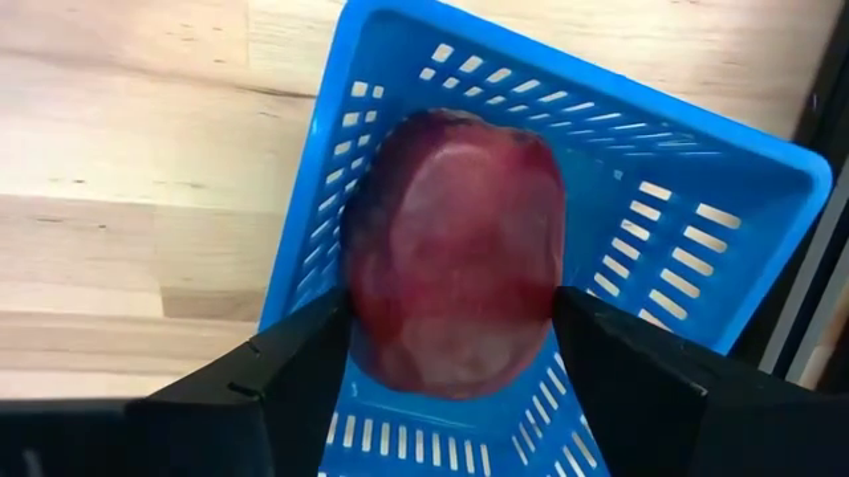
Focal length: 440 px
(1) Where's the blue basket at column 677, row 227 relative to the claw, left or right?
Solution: Right
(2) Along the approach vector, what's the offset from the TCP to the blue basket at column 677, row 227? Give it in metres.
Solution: About 0.047 metres
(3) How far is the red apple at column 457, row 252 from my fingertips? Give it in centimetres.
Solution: About 2.1 centimetres
